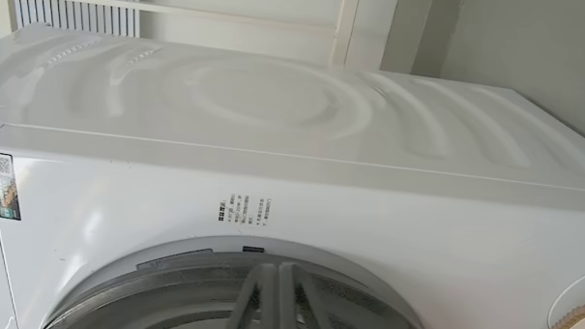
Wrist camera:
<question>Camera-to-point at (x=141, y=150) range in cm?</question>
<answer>41.8</answer>
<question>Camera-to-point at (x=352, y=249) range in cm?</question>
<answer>44.6</answer>
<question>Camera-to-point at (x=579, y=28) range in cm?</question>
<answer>75.1</answer>
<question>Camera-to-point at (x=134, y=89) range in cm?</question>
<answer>56.0</answer>
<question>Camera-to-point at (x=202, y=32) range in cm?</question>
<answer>130.6</answer>
